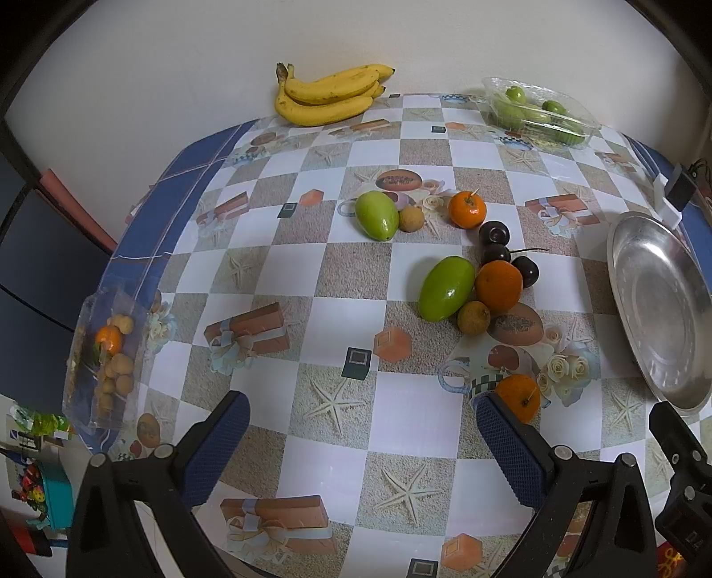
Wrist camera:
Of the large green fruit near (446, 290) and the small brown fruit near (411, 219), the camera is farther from the small brown fruit.
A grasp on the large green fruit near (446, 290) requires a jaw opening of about 3cm.
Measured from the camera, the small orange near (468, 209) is 22cm away.
